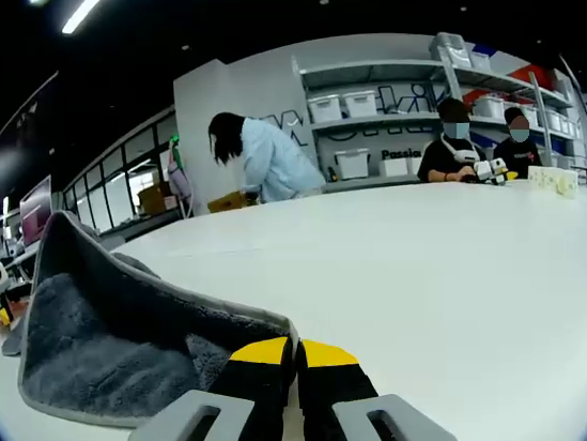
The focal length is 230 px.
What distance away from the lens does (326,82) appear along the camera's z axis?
2124 mm

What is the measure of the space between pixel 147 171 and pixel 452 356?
465.3 centimetres

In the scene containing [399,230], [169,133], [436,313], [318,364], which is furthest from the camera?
[169,133]

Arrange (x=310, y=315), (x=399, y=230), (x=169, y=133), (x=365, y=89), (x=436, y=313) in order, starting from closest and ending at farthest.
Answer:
(x=436, y=313) < (x=310, y=315) < (x=399, y=230) < (x=365, y=89) < (x=169, y=133)

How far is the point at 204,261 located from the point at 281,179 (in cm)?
108.7

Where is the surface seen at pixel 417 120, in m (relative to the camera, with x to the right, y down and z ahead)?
(1.350, -1.118, 2.050)

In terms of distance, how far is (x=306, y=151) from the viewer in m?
2.557

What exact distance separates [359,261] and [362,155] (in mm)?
1975

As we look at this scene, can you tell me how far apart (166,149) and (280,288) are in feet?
13.490

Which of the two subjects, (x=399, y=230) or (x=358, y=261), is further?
(x=399, y=230)

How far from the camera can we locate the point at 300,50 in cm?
224.7

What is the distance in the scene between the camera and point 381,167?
206.7 cm

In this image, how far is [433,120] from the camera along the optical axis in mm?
1998

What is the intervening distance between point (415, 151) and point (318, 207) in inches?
88.05

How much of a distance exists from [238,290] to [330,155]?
246.7cm

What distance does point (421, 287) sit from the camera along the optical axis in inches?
6.80

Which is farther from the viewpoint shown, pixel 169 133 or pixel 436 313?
pixel 169 133

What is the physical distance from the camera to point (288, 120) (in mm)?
2500

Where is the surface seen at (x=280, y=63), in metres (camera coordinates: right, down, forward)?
(-0.148, -1.950, 2.326)

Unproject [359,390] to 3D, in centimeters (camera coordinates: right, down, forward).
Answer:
(2.3, 5.7, 5.9)

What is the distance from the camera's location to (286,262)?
0.295m

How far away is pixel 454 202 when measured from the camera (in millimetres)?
446

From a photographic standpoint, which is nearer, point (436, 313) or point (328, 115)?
point (436, 313)
